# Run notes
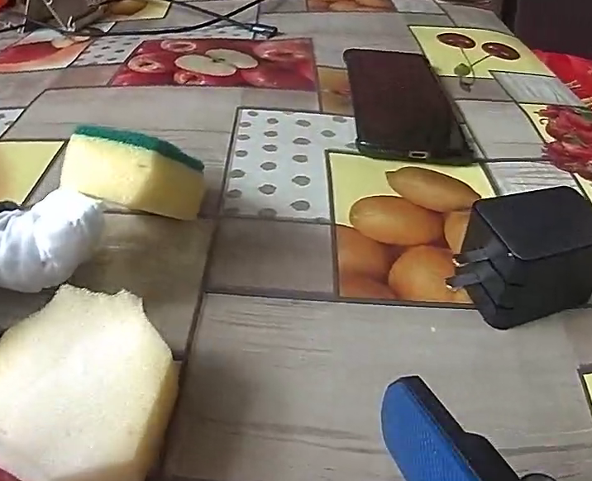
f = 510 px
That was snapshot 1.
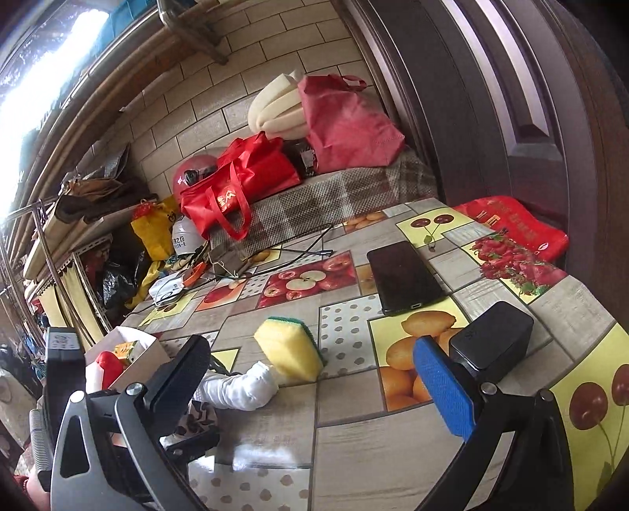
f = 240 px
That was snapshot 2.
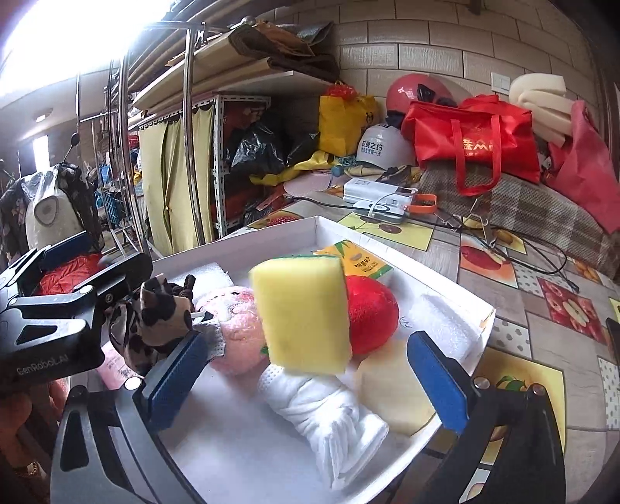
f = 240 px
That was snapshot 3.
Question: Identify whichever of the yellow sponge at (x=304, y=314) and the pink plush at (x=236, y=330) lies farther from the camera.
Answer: the pink plush

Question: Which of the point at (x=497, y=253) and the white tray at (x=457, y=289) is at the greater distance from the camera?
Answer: the point at (x=497, y=253)

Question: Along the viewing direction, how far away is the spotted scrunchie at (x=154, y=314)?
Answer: about 10.3 cm

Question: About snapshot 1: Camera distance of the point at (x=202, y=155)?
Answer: about 28.8 cm

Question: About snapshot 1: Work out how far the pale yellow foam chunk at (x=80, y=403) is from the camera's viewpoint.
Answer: about 13.0 cm

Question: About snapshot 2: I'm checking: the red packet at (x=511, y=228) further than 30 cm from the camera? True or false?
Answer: true

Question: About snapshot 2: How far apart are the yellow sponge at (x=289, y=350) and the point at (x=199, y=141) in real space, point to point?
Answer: about 115.3 cm

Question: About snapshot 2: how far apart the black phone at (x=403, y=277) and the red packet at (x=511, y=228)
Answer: about 40.6 cm

